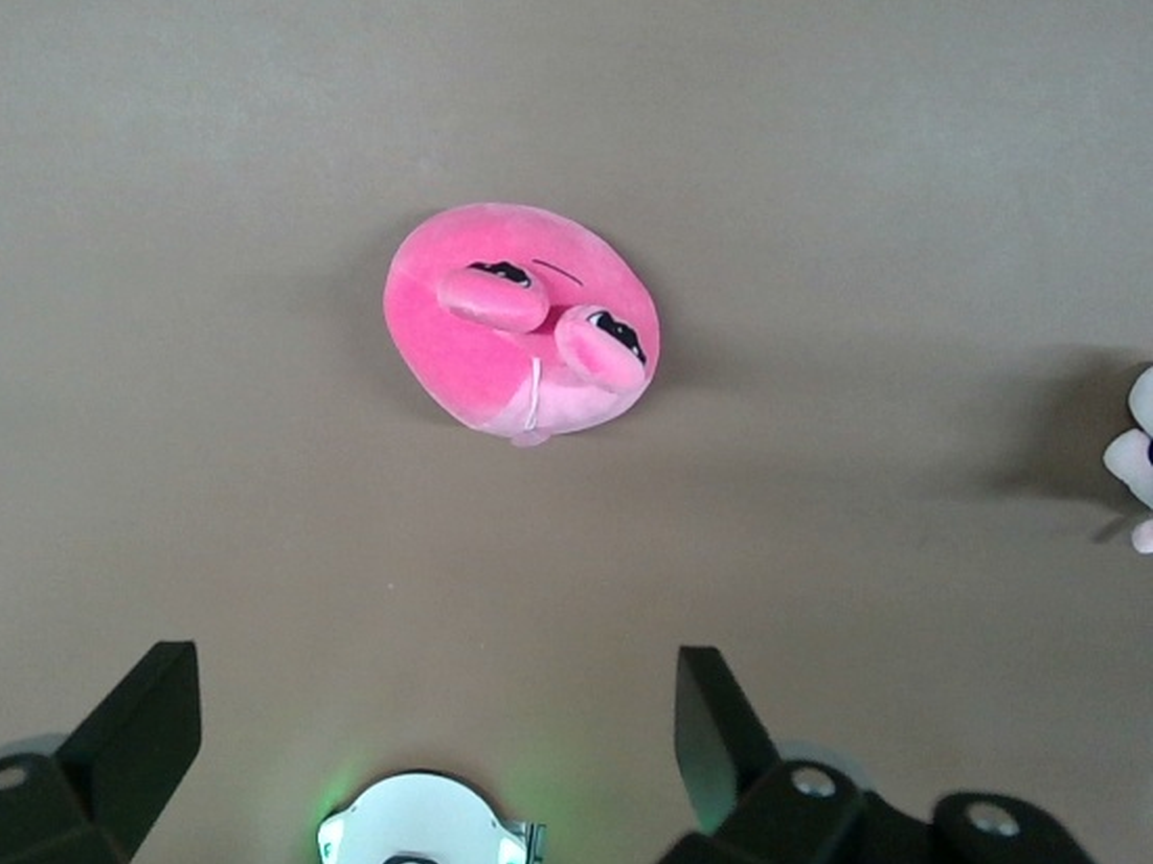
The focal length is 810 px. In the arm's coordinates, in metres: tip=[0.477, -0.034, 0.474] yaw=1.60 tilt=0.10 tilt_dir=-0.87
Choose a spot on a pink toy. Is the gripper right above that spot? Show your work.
Pink toy: pixel (517, 319)
Where the gripper would land: (516, 410)
Gap right in the picture ≈ 0.004 m
Gap up in the picture ≈ 0.059 m
Picture right, in the arm's axes = (cos(yaw), sin(yaw)) = (cos(1.60), sin(1.60)) = (-0.029, 1.000)
Picture up, in the arm's axes = (-sin(yaw), cos(yaw)) = (-1.000, -0.029)
Move = gap right × picture right + gap up × picture up = 0.004 × (-0.029, 1.000) + 0.059 × (-1.000, -0.029) = (-0.059, 0.002) m
New position = tip + move = (0.477, -0.034) + (-0.059, 0.002) = (0.418, -0.032) m
Length of the move = √((-0.059)² + 0.002²) = 0.059 m
Lined up (within 0.02 m)? 0.059 ≥ 0.02, so no
